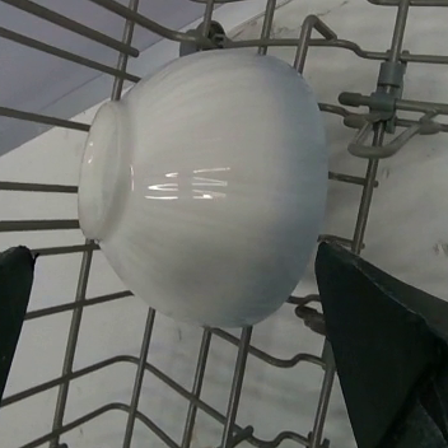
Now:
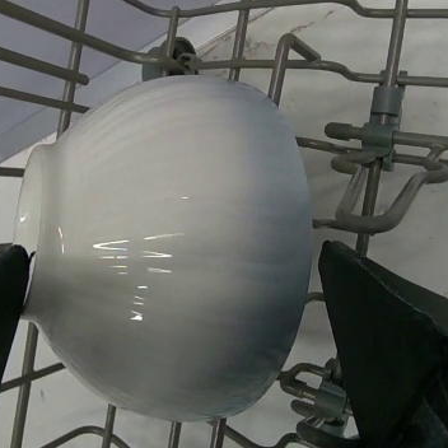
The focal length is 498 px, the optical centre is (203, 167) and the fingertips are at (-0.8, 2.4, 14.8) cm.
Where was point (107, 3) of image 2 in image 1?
out of view
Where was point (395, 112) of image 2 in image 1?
[397, 84]
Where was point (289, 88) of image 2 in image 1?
[308, 67]
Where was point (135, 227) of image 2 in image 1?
[184, 165]
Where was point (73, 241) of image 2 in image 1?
[133, 178]
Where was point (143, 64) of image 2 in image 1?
[182, 42]
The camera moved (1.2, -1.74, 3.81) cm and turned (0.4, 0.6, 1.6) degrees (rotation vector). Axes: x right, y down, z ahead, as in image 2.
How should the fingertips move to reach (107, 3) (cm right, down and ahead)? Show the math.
In image 1: out of view, so can't triangulate
Estimated depth: about 25.6 cm
Right of the camera = (x - centre x) * depth / focal length = (107 - 203) * 25.6 / 498 = -4.9 cm
Down from the camera = (y - centre y) * depth / focal length = (3 - 167) * 25.6 / 498 = -8.4 cm
From the fingertips = (right, down, depth) - fingertips = (-4.9, -8.4, 25.6) - (-0.8, 2.4, 14.8) = (-4.1, -10.8, 10.8) cm
Is that point where the fingertips would close? no
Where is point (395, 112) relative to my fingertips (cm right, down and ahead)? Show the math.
In image 1: (397, 84)
Lens distortion: small
Corrected for the turn = (397, 84) rotated by (-0.4, -0.6, -1.6) degrees = (388, 83)
Parallax in y = 83 - 112 = -29 px
Pixels from centre = 83 - 167 = -84 px
Depth = (focal length * move down - pixels from centre * move ahead) / parallax = (498 * (-1.74) - (-84) * 3.81) / (-29) = (-866.52 - (-320.04)) / (-29) = -546.48 / (-29) = 18.8 cm
Right of the camera = (x - centre x) * depth / focal length = (395 - 203) * 18.8 / 498 = 7.2 cm
Down from the camera = (y - centre y) * depth / focal length = (112 - 167) * 18.8 / 498 = -2.1 cm
From the fingertips = (right, down, depth) - fingertips = (7.2, -2.1, 18.8) - (-0.8, 2.4, 14.8) = (8.0, -4.5, 4.0) cm
Is that point where the fingertips would close? no
